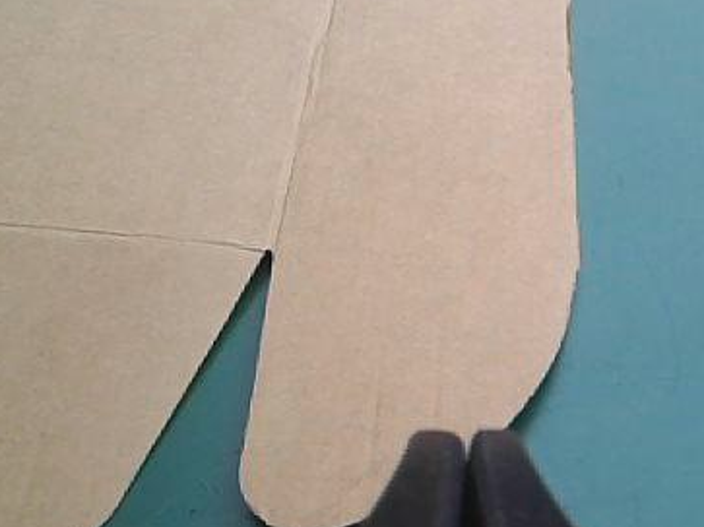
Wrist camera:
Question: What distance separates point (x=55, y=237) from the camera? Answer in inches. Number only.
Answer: 12.7

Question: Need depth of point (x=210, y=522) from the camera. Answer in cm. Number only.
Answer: 26.7

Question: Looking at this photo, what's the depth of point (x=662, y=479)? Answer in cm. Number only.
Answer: 26.6

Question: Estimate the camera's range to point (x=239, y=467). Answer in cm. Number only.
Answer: 27.5

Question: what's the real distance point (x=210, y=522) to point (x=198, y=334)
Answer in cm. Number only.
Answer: 5.8

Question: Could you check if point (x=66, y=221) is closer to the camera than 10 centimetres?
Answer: no

